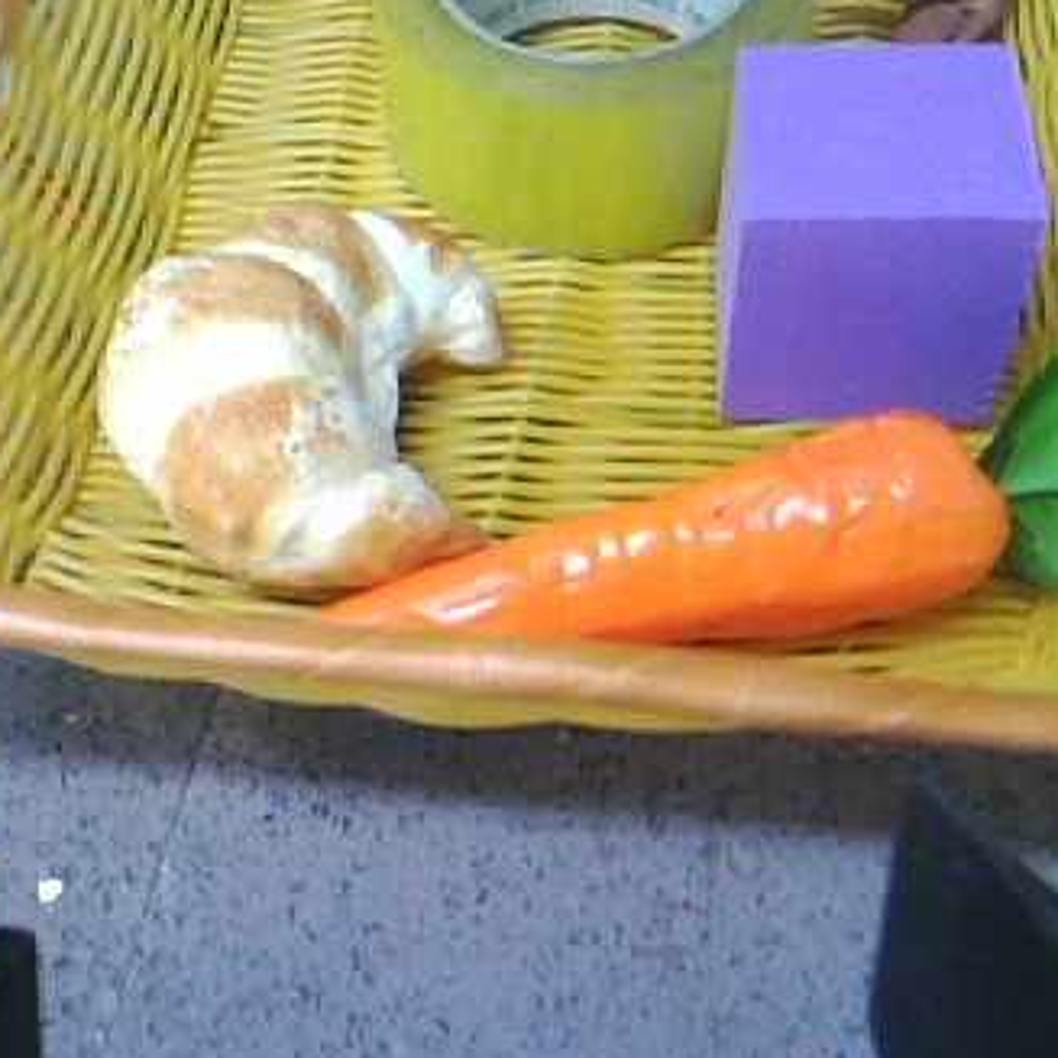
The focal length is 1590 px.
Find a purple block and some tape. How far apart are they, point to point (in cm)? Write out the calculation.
Purple block: pixel (888, 208), depth ≈ 31.9 cm
Tape: pixel (541, 150), depth ≈ 37.6 cm
Difference across the image ≈ 6.9 cm
Depth difference = 37.6 - 31.9 = 5.7 cm
Total distance = sqrt(difference across the image^2 + depth difference^2) = sqrt(6.9^2 + 5.7^2) = 8.9 cm
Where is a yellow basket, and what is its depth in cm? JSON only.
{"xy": [147, 69], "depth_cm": 42.4}
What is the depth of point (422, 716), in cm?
28.5
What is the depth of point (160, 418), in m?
0.32
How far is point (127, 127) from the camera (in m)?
0.41
